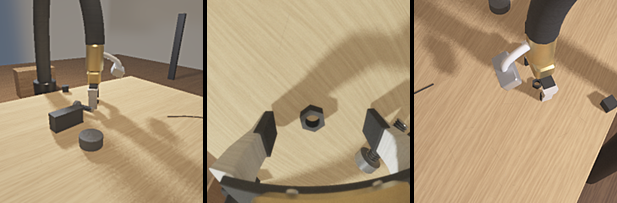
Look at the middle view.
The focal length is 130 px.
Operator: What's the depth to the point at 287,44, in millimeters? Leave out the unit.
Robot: 86
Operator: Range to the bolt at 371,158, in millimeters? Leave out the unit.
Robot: 108
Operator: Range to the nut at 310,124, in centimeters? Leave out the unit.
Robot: 10.9
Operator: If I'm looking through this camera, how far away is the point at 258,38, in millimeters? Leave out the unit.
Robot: 83
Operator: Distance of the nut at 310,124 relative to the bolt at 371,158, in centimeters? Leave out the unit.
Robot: 7.2
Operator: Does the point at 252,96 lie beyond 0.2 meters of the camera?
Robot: No
